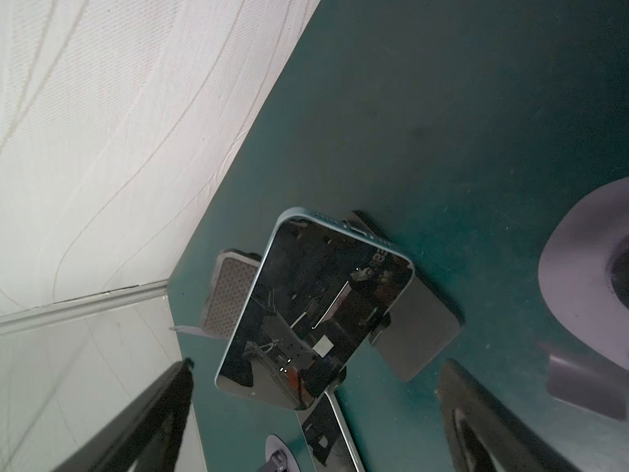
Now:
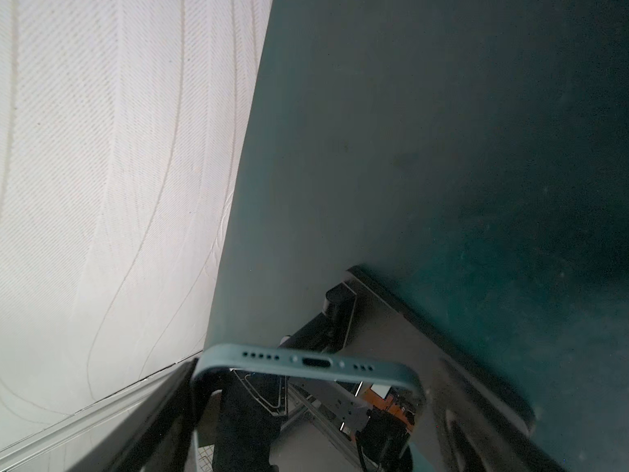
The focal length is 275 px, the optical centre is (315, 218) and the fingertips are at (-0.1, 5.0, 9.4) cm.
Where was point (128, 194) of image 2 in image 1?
[158, 103]
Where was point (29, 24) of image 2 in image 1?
out of view
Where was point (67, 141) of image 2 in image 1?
[125, 35]
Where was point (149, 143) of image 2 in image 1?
[193, 60]
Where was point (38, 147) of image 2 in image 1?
[99, 32]
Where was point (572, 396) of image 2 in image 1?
[491, 307]
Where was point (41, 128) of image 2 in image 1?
[109, 15]
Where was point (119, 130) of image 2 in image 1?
[172, 39]
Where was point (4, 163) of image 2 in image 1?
[65, 37]
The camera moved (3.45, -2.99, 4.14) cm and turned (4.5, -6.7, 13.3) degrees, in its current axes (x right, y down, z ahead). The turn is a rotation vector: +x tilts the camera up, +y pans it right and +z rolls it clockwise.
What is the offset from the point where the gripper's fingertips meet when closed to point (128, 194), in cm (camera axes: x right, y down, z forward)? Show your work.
In image 1: (158, 103)
Lens distortion: small
With the camera's turn undone = (158, 103) rotated by (-4.5, 6.7, -13.3) degrees = (183, 165)
Parallax in x = 183 - 128 = 55 px
Pixels from centre = 183 - 315 = -132 px
Depth = (focal length × move right - pixels from centre × move ahead) / parallax = (275 × 3.45 - (-132) × 4.14) / 55 = (948.75 - (-546.48)) / 55 = 1495.23 / 55 = 27.2 cm
Right of the camera ≈ -18.6 cm
Down from the camera ≈ -2.2 cm
From the fingertips = (right, down, depth) - fingertips = (-18.6, -2.2, 27.2) - (-0.1, 5.0, 9.4) = (-18.5, -7.2, 17.8) cm
Between the fingers? no
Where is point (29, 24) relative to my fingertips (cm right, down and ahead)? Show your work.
In image 1: out of view, so can't triangulate
Depth by eye ≈ 15.4 cm
Right of the camera ≈ -16.2 cm
Down from the camera ≈ -10.2 cm
From the fingertips = (right, down, depth) - fingertips = (-16.2, -10.2, 15.4) - (-0.1, 5.0, 9.4) = (-16.1, -15.2, 6.0) cm
Between the fingers? no
